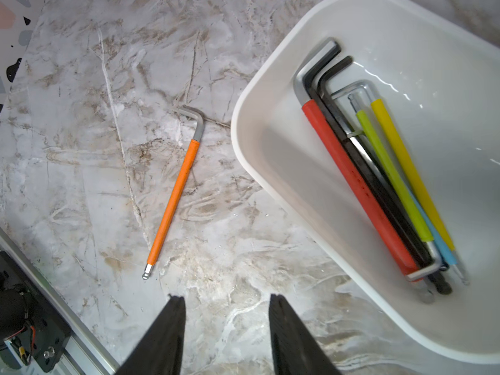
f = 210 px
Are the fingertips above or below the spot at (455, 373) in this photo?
In the photo, the fingertips are above the spot at (455, 373).
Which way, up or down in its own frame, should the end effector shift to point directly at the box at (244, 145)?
For pointing at the box at (244, 145), the required vertical shift in the end effector's frame is up.
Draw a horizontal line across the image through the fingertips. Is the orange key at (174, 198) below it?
No.
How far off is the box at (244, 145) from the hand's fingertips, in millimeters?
129 mm from the fingertips.
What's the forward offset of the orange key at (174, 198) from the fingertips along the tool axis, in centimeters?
Looks like 16.6 cm.
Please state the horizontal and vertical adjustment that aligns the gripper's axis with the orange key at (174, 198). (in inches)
The gripper should go 2.7 in to the left and 1.7 in down.
